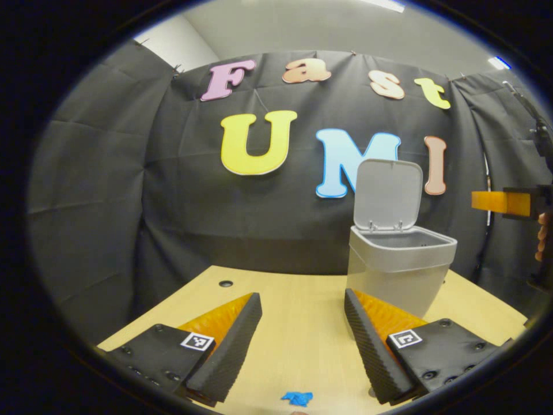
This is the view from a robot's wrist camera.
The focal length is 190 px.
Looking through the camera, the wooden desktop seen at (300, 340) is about 35 cm away.
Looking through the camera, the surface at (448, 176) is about 58 cm away.
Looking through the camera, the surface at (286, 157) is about 75 cm away.
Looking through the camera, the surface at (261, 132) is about 78 cm away.
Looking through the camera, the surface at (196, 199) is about 86 cm away.
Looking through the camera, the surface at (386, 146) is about 66 cm away.
